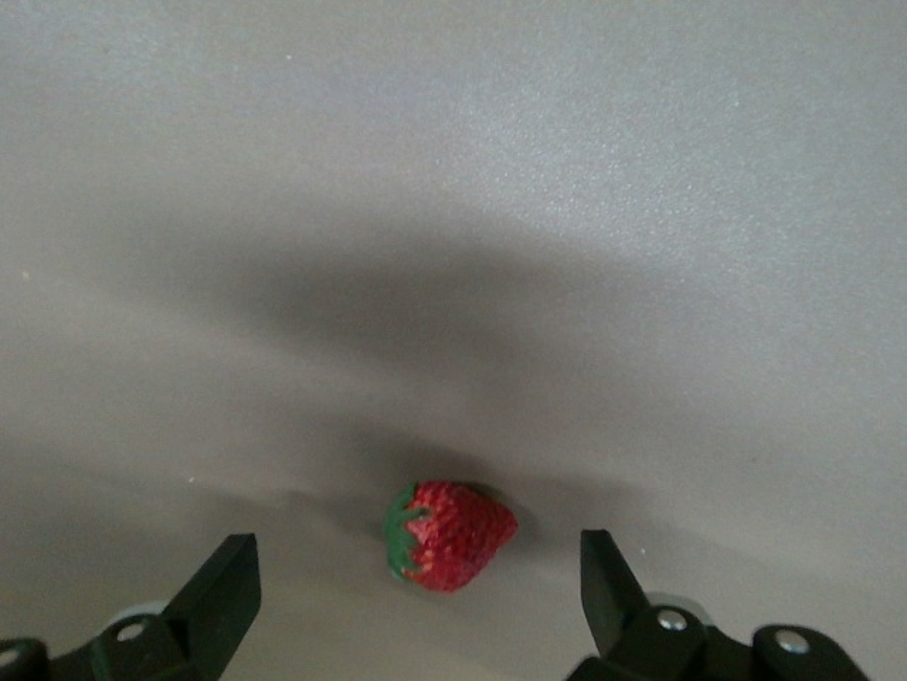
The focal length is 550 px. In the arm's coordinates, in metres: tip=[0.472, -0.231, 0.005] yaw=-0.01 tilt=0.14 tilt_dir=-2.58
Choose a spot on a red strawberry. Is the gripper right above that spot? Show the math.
Red strawberry: at (445, 528)
Going straight down, the gripper lands at: (420, 542)
Gap right in the picture ≈ 0.009 m
Gap up in the picture ≈ 0.008 m
Picture right, in the arm's axes = (cos(yaw), sin(yaw)) = (cos(-0.01), sin(-0.01)) = (1.000, -0.010)
Picture up, in the arm's axes = (-sin(yaw), cos(yaw)) = (0.010, 1.000)
Move = gap right · picture right + gap up · picture up = 0.009 · (1.000, -0.010) + 0.008 · (0.010, 1.000) = (0.009, 0.008) m
Goal = tip + move = (0.472, -0.231) + (0.009, 0.008) = (0.481, -0.223) m
Distance to move = √(0.009² + 0.008²) = 0.012 m
Lined up (within 0.02 m)? 0.012 < 0.02, so yes
